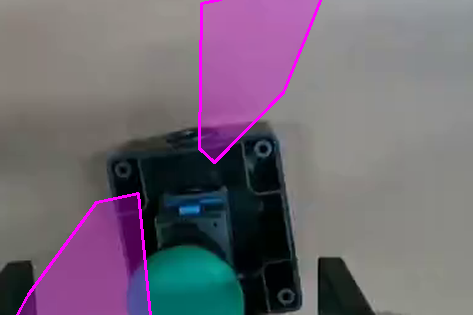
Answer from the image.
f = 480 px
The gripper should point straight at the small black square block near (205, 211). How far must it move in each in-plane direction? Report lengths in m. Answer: I'd say 0.007 meters to the right and 0.003 meters up.
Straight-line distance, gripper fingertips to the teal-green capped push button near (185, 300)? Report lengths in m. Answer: That's about 0.017 meters.
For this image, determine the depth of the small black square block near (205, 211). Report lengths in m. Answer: That's 0.192 meters.
